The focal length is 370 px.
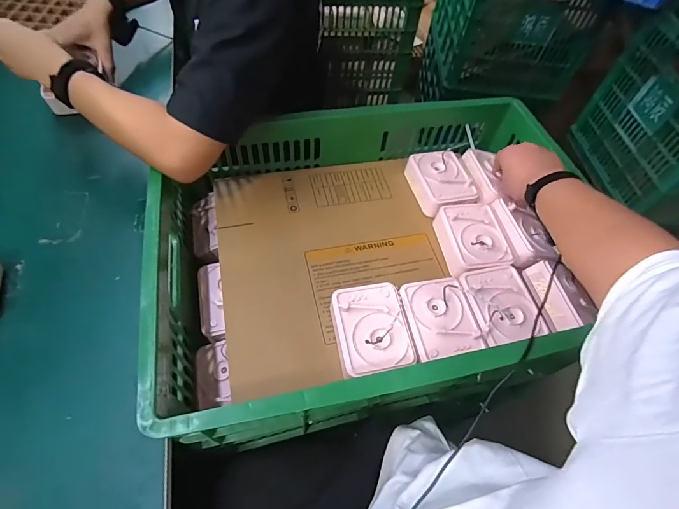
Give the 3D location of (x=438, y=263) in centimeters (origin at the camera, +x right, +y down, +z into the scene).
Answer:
(16.6, 1.5, 62.3)

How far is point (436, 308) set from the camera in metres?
0.534

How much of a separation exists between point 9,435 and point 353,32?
1.092 metres

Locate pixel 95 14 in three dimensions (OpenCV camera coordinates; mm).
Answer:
(-449, -442, 683)

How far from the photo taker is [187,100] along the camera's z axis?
19.43 inches

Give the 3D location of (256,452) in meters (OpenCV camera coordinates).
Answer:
(-0.128, 0.305, 0.570)

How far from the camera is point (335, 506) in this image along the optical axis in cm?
56.6

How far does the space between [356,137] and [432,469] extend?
0.544m

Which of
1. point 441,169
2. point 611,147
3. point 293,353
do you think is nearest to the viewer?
point 293,353

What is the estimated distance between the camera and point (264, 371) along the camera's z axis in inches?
20.14

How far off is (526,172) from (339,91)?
0.744m

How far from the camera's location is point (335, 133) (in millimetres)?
675

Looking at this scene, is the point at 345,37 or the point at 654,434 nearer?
the point at 654,434

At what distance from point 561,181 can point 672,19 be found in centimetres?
88.3

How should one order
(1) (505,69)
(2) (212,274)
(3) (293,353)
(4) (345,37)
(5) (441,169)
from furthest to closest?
(1) (505,69) > (4) (345,37) > (5) (441,169) > (2) (212,274) > (3) (293,353)

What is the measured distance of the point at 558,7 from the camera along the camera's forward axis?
1.186 m

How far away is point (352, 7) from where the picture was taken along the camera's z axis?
96.8 cm

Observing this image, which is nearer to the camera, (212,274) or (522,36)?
(212,274)

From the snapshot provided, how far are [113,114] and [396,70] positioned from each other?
870 millimetres

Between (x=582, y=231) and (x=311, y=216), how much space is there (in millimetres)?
402

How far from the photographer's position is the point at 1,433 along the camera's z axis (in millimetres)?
404

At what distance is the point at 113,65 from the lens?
72.6 centimetres

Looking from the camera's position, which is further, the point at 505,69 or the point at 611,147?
the point at 505,69
